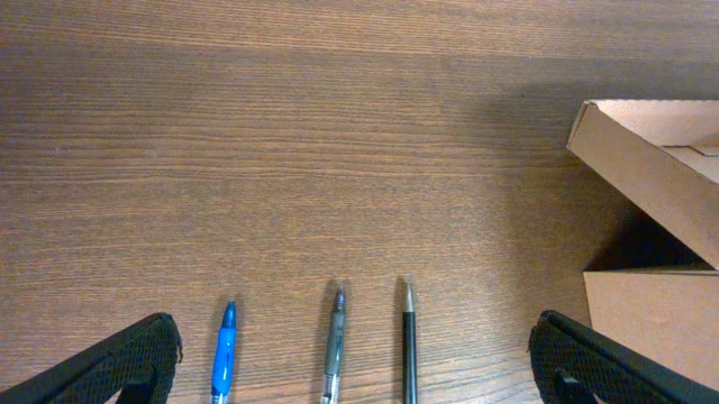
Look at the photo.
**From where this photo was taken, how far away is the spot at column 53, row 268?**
23.5 centimetres

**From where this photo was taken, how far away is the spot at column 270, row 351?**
24.5 centimetres

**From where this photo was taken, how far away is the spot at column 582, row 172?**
30.2 centimetres

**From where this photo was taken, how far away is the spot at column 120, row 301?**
23.7 centimetres

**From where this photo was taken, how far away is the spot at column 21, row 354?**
22.5 centimetres

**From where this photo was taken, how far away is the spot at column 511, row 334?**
26.9 centimetres

